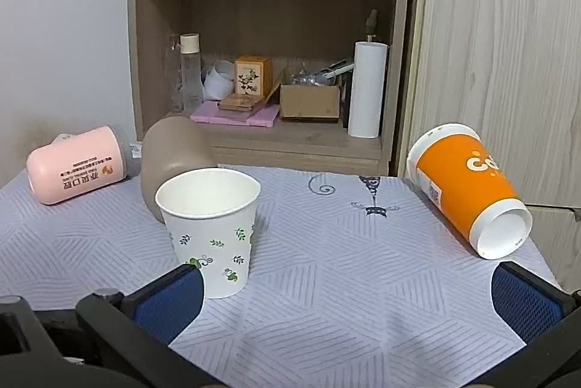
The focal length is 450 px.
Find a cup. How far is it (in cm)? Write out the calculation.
Location: (449, 162)
Endpoints: (444, 215), (497, 166)
Apparent size = √((497 − 444)² + (215 − 166)²) = 72 px
Physical size ≈ 6.8 cm
Distance = focal length × physical size / apparent size = 450 × 6.8 / 72 = 42.5 cm
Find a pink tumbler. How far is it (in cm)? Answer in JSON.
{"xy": [75, 165], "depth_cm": 39.3}
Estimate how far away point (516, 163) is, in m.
0.717
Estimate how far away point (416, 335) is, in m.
0.296
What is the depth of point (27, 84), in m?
1.122
